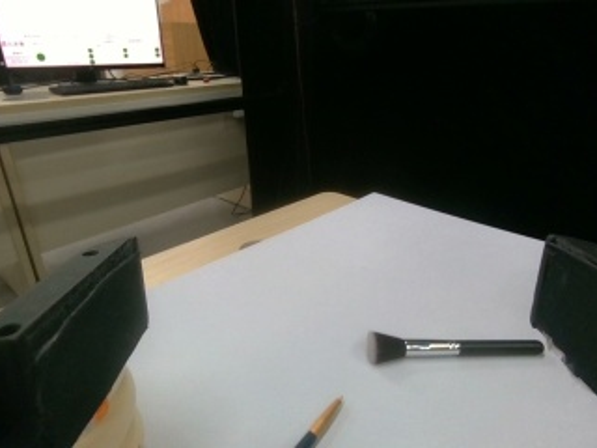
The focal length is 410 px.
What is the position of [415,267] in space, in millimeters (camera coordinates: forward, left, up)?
(473, -136, -51)

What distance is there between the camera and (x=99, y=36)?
5.108 ft

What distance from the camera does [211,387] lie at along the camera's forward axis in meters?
0.308

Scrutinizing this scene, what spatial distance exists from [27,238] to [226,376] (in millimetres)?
1316

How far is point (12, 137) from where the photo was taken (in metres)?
0.894

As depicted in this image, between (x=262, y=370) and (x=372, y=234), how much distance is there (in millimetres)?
281

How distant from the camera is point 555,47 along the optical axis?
0.917 meters

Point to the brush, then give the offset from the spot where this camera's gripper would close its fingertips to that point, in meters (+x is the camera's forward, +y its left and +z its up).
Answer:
(452, 348), offset (0.222, -0.119, -0.096)

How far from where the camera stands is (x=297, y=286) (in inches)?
17.19

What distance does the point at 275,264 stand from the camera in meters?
0.478

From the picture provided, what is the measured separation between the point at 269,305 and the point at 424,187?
95.1cm

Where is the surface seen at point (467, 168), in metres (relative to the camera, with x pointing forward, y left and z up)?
(1.130, -0.472, 0.154)

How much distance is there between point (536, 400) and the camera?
299mm

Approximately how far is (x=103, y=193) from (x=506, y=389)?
1.489m

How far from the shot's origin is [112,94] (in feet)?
4.625

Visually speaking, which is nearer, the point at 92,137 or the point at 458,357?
the point at 458,357

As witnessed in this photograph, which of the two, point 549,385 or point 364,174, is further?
point 364,174

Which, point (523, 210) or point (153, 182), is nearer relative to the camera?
point (523, 210)

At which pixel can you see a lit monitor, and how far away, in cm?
(73, 32), 150.0 cm
